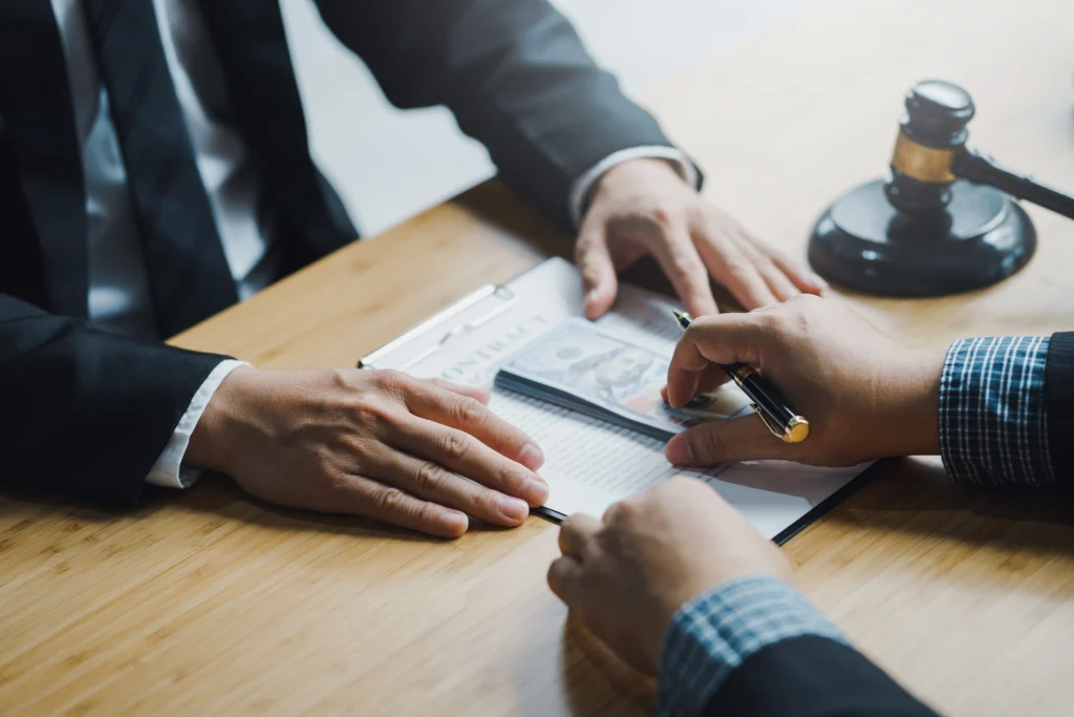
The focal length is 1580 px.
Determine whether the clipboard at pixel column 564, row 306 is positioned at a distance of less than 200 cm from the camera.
yes

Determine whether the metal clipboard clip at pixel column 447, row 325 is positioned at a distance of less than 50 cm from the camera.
no

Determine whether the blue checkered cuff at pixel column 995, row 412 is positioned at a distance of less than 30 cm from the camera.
no

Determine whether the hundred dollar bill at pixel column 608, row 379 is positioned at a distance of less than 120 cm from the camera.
yes

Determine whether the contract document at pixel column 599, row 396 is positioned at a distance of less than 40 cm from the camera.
no

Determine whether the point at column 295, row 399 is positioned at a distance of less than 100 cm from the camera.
yes

